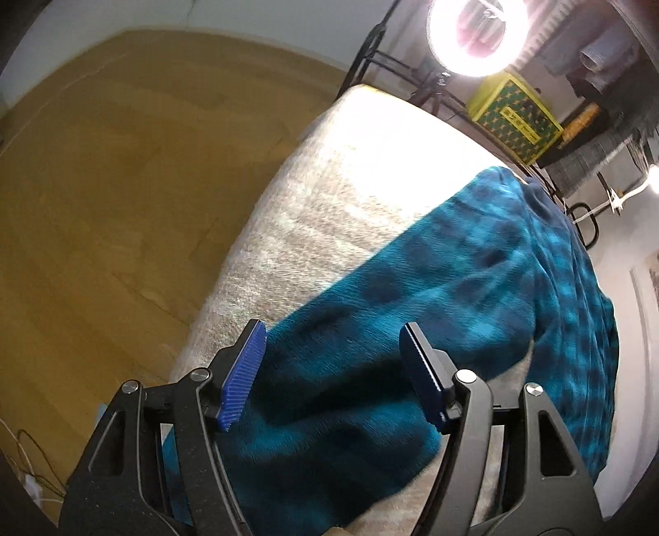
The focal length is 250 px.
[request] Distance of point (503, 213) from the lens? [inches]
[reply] About 9.5 in.
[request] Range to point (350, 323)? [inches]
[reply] About 6.1 in from the camera.
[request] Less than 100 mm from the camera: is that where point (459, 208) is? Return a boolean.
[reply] False
